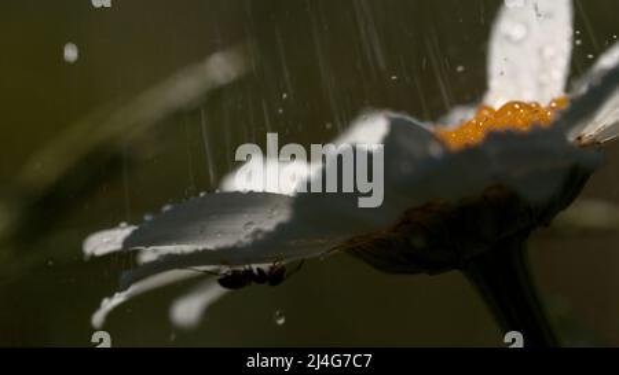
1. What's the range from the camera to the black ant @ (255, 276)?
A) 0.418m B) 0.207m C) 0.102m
C)
